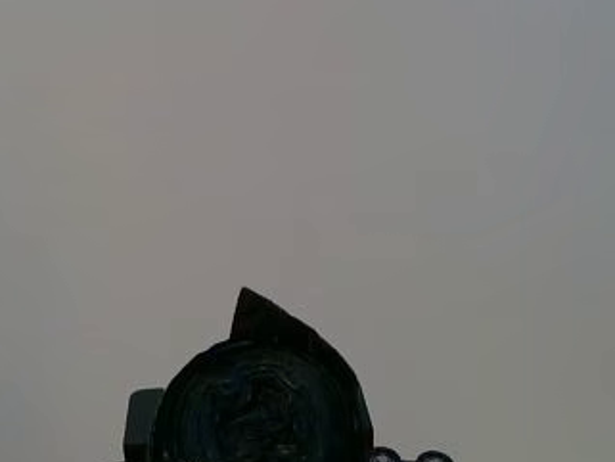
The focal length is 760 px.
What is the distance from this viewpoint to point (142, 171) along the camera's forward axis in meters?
0.465

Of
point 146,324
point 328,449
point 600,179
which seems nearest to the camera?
point 328,449

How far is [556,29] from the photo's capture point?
425 mm

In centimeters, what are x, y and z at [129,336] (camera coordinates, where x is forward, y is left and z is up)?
(48.3, 11.4, -6.8)

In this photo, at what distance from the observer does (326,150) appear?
1.477ft

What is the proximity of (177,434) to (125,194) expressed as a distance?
13.68 inches

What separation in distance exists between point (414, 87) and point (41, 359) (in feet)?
0.971

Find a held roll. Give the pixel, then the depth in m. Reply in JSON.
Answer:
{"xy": [251, 432], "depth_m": 0.138}

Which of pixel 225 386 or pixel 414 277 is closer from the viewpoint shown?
pixel 225 386

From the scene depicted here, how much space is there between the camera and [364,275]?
0.460 meters

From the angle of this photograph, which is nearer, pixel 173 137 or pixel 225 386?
pixel 225 386

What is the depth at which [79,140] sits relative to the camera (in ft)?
1.529

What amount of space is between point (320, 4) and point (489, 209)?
15.4 cm

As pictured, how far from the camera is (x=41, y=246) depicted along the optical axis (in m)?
0.480

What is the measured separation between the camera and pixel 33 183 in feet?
1.554

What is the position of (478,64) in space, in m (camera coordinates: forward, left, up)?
(0.433, -0.096, 0.095)

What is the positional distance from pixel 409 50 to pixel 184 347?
228 mm

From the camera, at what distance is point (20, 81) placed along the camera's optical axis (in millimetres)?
464
